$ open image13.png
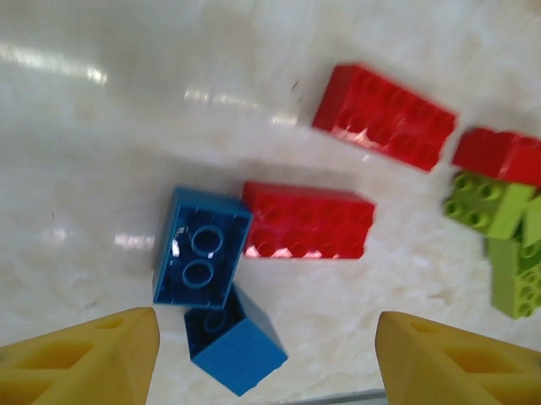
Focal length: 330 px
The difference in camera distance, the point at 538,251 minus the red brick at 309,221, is 6.4 cm.
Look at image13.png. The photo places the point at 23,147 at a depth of 12.5 cm.
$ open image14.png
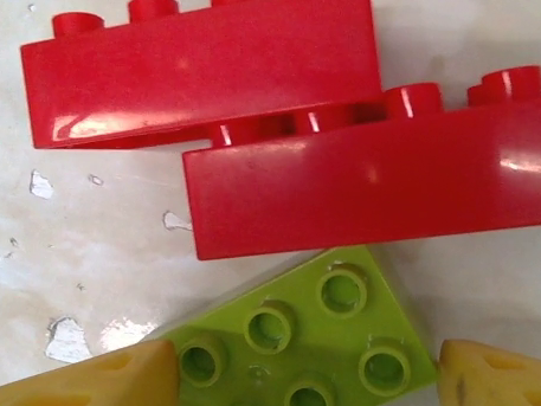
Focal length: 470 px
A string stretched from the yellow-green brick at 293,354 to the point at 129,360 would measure 3.1 cm.
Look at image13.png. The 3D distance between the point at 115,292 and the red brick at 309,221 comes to 9.8 cm.
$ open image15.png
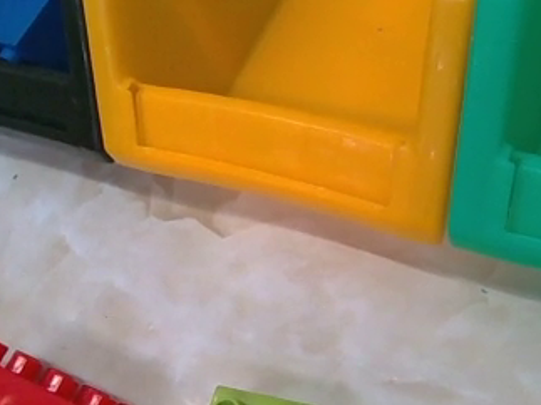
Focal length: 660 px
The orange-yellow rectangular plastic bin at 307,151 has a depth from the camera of 19.1 cm.
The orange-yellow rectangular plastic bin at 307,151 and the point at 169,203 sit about 8.1 cm from each other.
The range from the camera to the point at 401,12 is 25.5 cm.
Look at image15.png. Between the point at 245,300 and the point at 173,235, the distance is 4.2 cm.
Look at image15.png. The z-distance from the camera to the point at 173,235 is 24.6 cm.
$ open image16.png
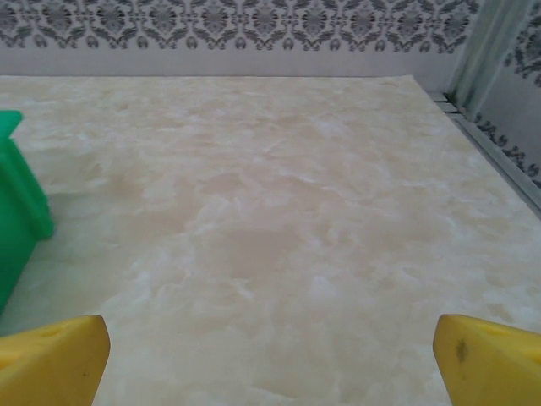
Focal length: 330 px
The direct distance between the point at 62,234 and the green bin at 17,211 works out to 3.8 cm.
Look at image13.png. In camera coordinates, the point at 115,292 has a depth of 15.8 cm.
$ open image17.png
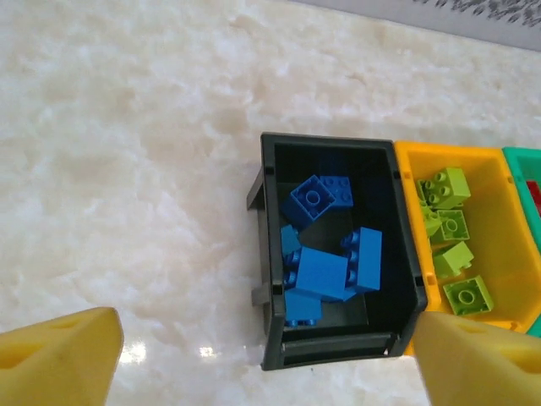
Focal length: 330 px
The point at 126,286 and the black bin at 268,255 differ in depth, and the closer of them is the black bin at 268,255.
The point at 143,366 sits 26.2 cm from the camera.
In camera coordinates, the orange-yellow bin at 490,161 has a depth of 31.9 cm.
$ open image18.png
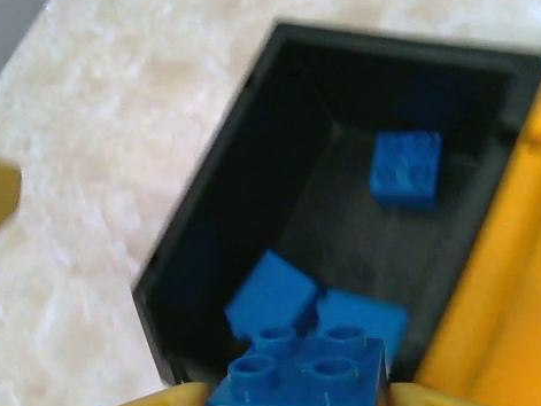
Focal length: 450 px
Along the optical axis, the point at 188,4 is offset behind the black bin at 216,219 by 17.5 cm.
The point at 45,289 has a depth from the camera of 33.3 cm.
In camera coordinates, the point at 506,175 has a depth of 14.3 cm.
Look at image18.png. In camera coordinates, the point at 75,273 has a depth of 32.6 cm.
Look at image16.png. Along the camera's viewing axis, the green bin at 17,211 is 20.1 cm out.
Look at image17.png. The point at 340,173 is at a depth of 32.7 cm.
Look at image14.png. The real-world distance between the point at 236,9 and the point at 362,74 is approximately 2.3 cm.
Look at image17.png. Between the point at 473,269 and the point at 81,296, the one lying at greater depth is the point at 473,269.
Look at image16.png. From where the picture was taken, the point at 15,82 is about 40.2 cm away.
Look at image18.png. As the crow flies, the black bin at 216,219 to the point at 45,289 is 19.4 cm.
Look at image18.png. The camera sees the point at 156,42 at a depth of 38.5 cm.
